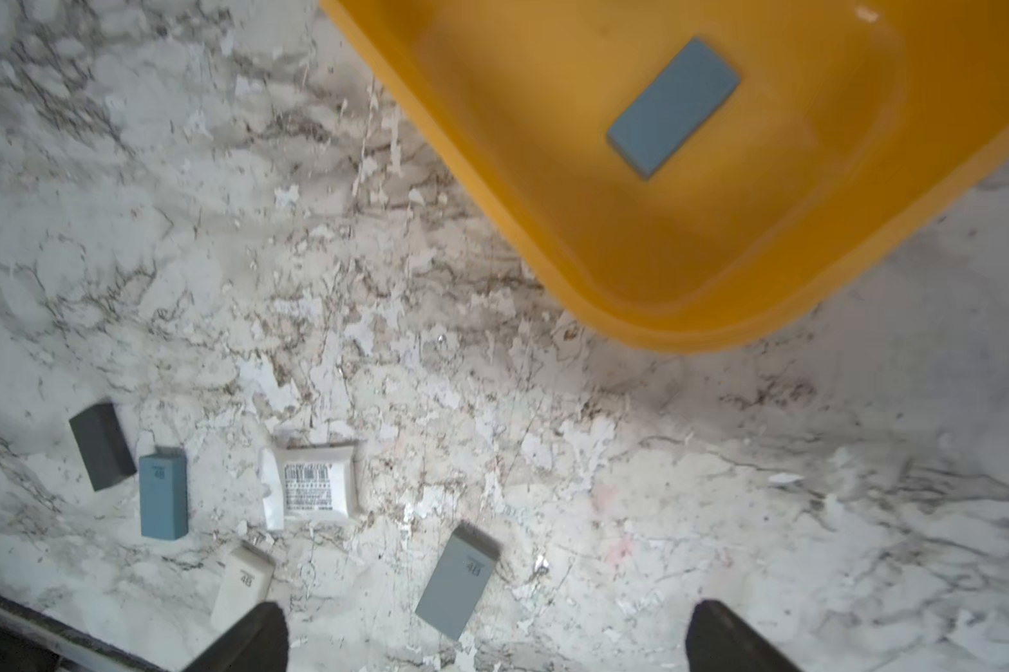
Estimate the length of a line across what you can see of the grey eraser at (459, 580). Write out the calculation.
Real size ≈ 2.6 cm
Edge pixels: (434, 568), (483, 593)
Size in pixels = sqrt((483 - 434)^2 + (593 - 568)^2) = 55 px
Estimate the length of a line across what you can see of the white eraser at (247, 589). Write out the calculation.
Real size ≈ 2.7 cm
Edge pixels: (221, 583), (267, 595)
Size in pixels = sqrt((267 - 221)^2 + (595 - 583)^2) = 48 px
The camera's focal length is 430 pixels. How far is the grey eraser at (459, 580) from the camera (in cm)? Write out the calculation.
Distance = focal length * real size / size in pixels = 430 * 2.6 / 55 = 20.3 cm
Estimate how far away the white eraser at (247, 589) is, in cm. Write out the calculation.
Distance = focal length * real size / size in pixels = 430 * 2.7 / 48 = 24.2 cm
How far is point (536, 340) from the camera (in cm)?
20.1
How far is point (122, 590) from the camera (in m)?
0.27
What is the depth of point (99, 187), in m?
0.26
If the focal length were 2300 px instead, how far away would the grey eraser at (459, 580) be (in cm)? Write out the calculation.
Distance = focal length * real size / size in pixels = 2300 * 2.6 / 55 = 108.7 cm
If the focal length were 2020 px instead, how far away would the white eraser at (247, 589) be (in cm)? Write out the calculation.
Distance = focal length * real size / size in pixels = 2020 * 2.7 / 48 = 113.6 cm
